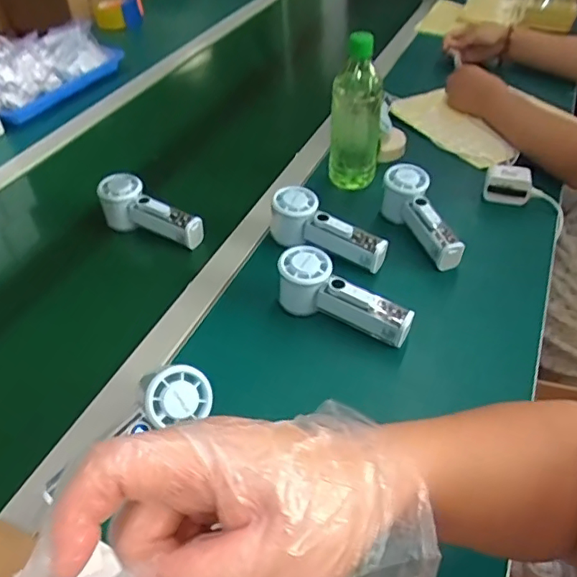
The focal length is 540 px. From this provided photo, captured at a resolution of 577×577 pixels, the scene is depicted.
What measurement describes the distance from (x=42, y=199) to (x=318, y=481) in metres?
1.006

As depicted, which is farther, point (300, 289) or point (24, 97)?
point (24, 97)

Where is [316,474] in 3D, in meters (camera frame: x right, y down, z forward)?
(0.011, 0.071, 0.209)

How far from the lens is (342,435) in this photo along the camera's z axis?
0.233 metres

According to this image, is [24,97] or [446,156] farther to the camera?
[24,97]

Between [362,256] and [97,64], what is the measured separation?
0.798 metres

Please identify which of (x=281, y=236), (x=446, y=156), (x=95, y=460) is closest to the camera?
(x=95, y=460)

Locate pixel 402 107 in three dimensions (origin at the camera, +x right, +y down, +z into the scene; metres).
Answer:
(0.194, -0.309, 0.928)

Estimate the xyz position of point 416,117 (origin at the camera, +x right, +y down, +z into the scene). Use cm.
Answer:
(22.4, -29.9, 95.2)

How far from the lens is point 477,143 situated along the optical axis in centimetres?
83.4

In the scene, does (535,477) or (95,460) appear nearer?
(95,460)

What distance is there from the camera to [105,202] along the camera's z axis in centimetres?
71.7

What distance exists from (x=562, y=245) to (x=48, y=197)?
93.0 centimetres

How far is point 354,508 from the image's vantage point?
0.208 metres

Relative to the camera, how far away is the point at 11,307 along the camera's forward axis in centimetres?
126.0

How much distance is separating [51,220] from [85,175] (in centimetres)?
11.6

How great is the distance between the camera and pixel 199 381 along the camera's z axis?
468 mm

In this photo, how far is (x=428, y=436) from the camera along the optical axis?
0.288m

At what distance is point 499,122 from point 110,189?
680 mm

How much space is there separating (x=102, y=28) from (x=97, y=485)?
1491 mm

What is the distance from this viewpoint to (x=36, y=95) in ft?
3.362

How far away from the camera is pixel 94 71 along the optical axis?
111.1 centimetres

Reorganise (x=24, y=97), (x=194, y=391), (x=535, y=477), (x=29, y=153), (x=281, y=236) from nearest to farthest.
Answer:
1. (x=535, y=477)
2. (x=194, y=391)
3. (x=281, y=236)
4. (x=29, y=153)
5. (x=24, y=97)
